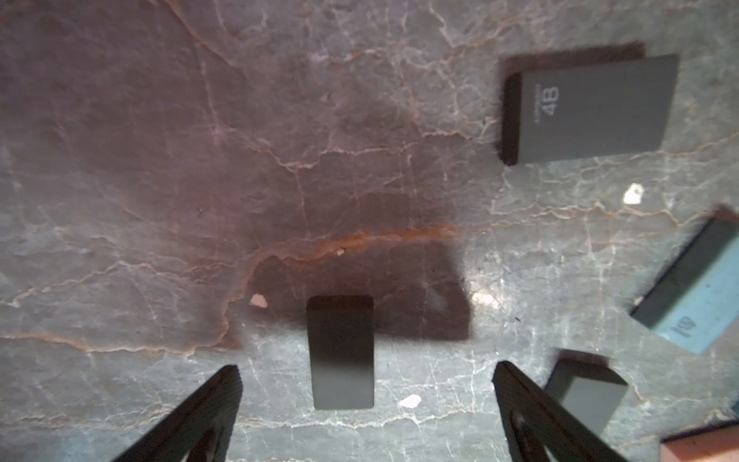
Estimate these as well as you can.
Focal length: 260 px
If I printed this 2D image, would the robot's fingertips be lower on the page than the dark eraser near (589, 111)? yes
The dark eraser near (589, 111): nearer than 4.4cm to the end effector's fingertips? no
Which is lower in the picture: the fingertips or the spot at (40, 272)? the fingertips
